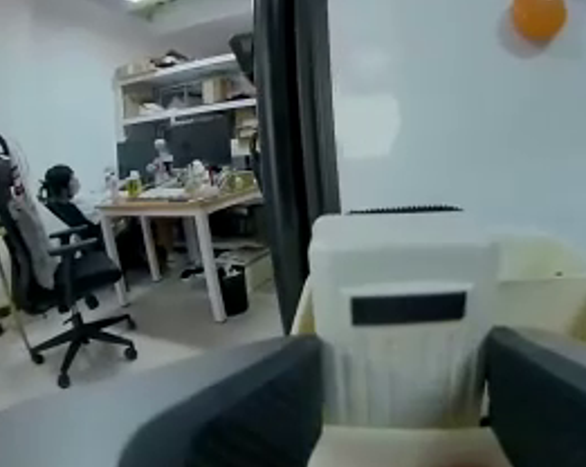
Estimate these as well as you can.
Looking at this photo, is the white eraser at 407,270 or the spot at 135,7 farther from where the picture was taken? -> That would be the spot at 135,7.
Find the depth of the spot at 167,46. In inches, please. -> Around 142 in.
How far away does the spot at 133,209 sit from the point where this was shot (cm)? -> Looks like 235 cm.
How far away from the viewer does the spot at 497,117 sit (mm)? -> 158 mm, roughly.
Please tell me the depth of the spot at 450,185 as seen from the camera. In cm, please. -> Approximately 18 cm.
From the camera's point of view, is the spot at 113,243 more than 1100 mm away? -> yes
